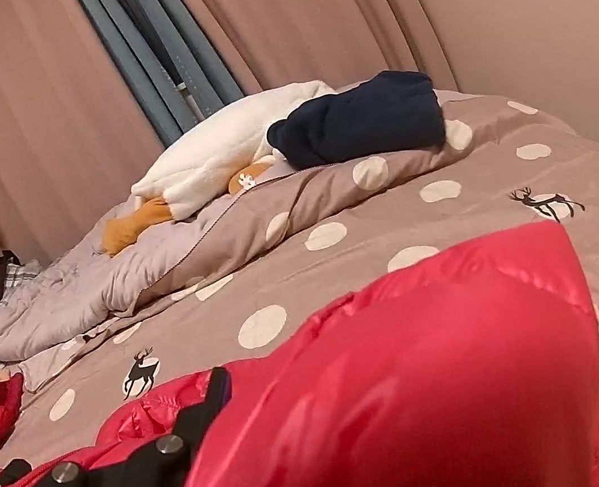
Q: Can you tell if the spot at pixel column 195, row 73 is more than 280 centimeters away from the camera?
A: no
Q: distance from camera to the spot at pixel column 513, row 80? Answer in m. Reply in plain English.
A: The estimated depth of the spot at pixel column 513, row 80 from the camera is 0.910 meters.
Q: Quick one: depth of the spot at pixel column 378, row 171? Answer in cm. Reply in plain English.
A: The depth of the spot at pixel column 378, row 171 is 54.4 centimeters.
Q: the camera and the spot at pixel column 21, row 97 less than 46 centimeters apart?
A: no
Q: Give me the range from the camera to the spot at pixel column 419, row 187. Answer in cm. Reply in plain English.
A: From where the picture was taken, the spot at pixel column 419, row 187 is about 51.8 centimeters away.
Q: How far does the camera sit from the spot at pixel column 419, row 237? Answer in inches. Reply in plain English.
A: From the viewpoint of this photo, the spot at pixel column 419, row 237 is 15.9 inches away.
